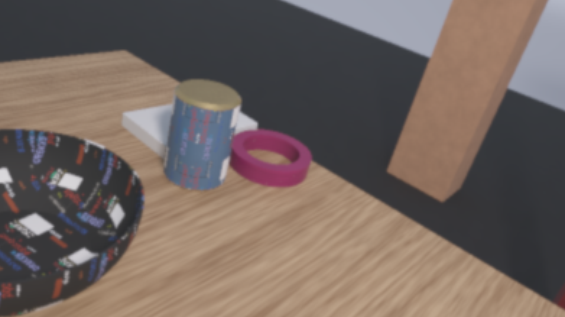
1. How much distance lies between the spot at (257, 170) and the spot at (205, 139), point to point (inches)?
4 in
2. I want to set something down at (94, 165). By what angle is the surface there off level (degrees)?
74 deg
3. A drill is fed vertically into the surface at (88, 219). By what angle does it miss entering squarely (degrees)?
40 deg
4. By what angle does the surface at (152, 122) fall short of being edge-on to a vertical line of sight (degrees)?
90 deg
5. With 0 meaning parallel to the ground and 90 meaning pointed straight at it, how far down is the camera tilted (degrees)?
28 deg
